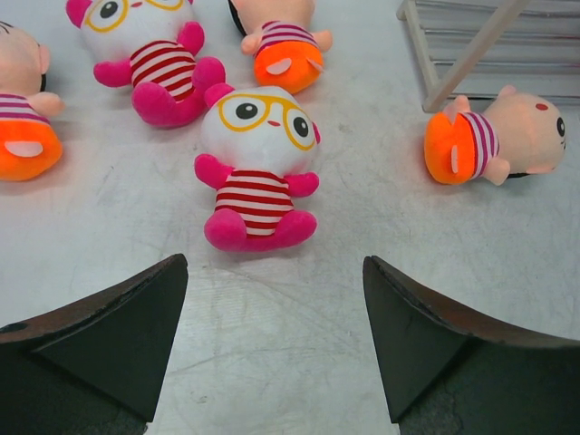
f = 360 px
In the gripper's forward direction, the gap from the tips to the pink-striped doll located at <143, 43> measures 31.3 centimeters.
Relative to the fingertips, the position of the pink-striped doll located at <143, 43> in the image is higher.
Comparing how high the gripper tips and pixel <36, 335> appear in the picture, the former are higher.
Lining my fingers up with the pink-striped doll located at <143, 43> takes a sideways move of 15.8 centimeters to the left.
